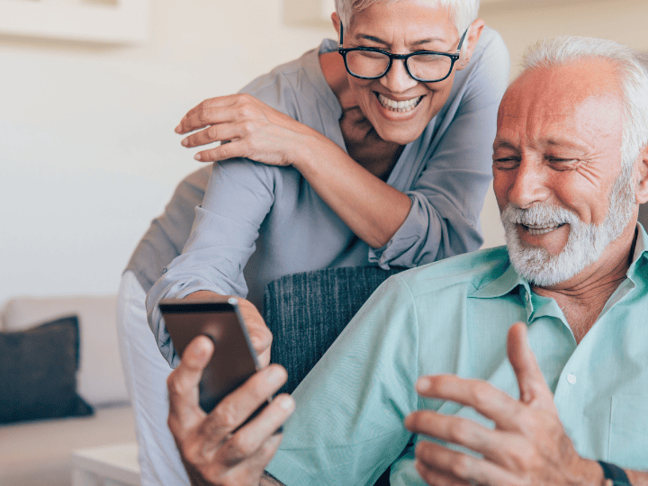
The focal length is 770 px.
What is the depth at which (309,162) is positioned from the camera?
4.81ft

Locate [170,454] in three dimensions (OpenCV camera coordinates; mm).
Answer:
(-451, 625, 2293)

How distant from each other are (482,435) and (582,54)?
2.66ft

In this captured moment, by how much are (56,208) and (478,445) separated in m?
3.53

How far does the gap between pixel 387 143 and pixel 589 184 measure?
488mm

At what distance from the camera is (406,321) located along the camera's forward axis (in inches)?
54.0

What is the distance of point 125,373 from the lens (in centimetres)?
236

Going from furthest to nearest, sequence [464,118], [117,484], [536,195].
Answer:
[117,484] > [464,118] > [536,195]

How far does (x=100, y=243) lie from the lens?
163 inches

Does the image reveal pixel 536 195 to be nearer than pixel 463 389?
No

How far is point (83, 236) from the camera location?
408cm

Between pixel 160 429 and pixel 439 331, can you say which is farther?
pixel 160 429

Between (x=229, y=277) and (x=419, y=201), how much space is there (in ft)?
1.40

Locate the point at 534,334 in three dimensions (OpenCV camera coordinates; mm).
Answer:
(365, 159, 1317)

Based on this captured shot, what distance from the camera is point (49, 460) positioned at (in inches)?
122

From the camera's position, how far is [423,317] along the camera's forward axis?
1.37 m

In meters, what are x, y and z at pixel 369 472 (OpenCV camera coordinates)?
(0.08, 0.39, 1.31)

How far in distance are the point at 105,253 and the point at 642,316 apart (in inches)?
132

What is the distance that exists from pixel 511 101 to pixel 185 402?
0.79m

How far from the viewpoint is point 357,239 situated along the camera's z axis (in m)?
1.65

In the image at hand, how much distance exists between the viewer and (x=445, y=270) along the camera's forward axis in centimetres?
146

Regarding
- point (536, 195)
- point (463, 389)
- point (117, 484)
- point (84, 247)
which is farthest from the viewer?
point (84, 247)
